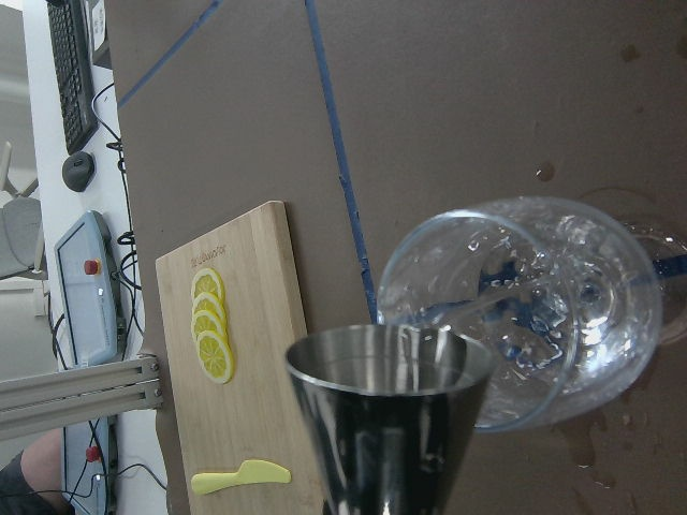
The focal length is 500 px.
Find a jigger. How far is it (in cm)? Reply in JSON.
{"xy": [390, 396], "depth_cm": 14.8}
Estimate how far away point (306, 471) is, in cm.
45.2
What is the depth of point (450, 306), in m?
0.194
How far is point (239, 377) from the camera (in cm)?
51.8
